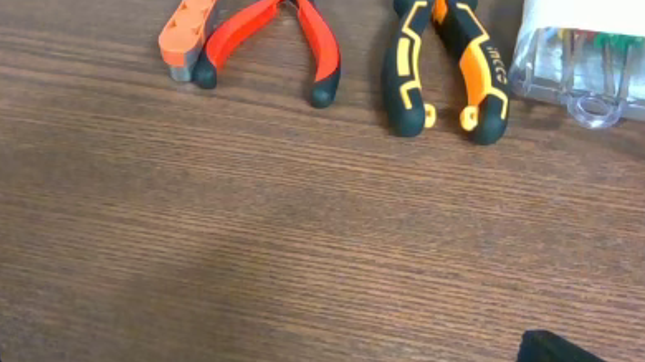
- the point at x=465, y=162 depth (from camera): 10.0in
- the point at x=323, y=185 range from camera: 9.4in
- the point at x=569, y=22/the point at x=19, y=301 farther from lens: the point at x=569, y=22
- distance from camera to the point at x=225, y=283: 8.3in
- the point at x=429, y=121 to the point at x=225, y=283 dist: 4.6in
